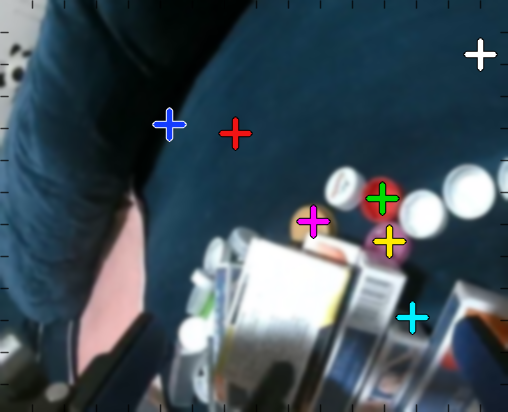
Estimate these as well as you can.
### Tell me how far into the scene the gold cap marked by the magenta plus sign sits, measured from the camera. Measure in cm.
25.9

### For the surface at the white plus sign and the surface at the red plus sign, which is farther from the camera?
surface at the red plus sign

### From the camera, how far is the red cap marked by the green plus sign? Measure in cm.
21.9

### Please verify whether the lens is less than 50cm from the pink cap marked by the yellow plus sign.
Yes.

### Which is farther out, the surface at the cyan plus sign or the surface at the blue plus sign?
surface at the blue plus sign

